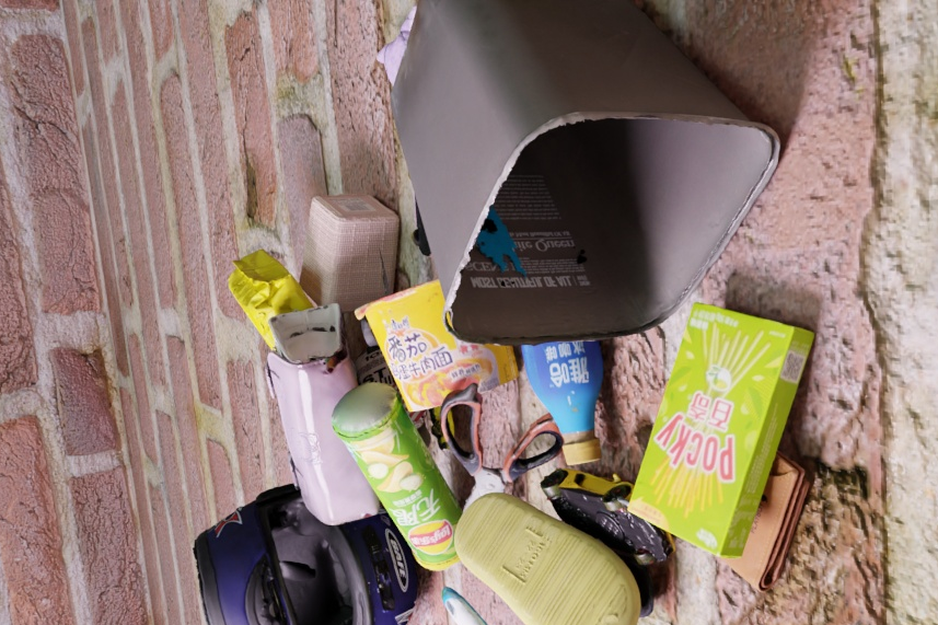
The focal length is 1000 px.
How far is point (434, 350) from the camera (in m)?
0.883
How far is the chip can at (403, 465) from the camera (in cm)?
100.9
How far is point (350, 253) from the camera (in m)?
1.094
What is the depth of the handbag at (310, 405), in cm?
107.9
